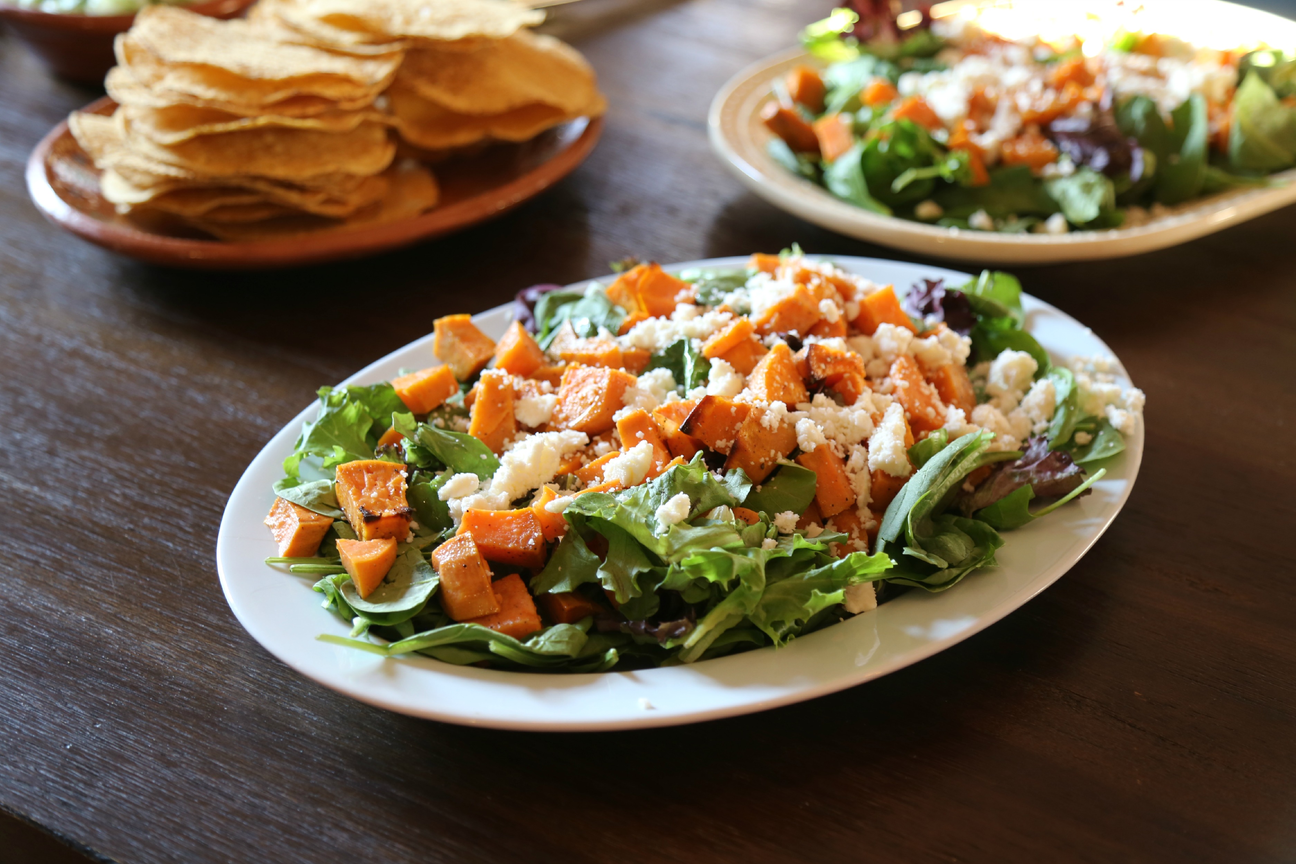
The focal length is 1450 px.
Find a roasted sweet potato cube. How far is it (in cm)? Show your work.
Position in the image: (507, 536)
Endpoints: (463, 519), (543, 550)
Size in the image = sqrt((543 - 463)^2 + (550 - 519)^2) = 86 px
Real size: about 2.9 cm
Depth = focal length * real size / size in the image = 1450 * 2.9 / 86 = 48.9 cm
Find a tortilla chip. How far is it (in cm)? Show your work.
Position in the image: (274, 152)
Endpoints: (126, 141), (393, 152)
Size in the image = sqrt((393 - 126)^2 + (152 - 141)^2) = 267 px
Real size: about 13.7 cm
Depth = focal length * real size / size in the image = 1450 * 13.7 / 267 = 74.4 cm
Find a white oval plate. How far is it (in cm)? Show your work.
Position in the image: (677, 685)
Endpoints: (255, 634), (1104, 530)
Size in the image = sqrt((1104 - 255)^2 + (634 - 530)^2) = 855 px
Real size: about 27.6 cm
Depth = focal length * real size / size in the image = 1450 * 27.6 / 855 = 46.8 cm
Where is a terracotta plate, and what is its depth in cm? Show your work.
Position in the image: (175, 249)
Endpoints: (47, 218), (583, 159)
Size in the image = sqrt((583 - 47)^2 + (218 - 159)^2) = 539 px
Real size: about 29.1 cm
Depth = focal length * real size / size in the image = 1450 * 29.1 / 539 = 78.3 cm
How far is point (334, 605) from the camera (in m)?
0.486
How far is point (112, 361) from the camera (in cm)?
70.3
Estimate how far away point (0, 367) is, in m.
0.699
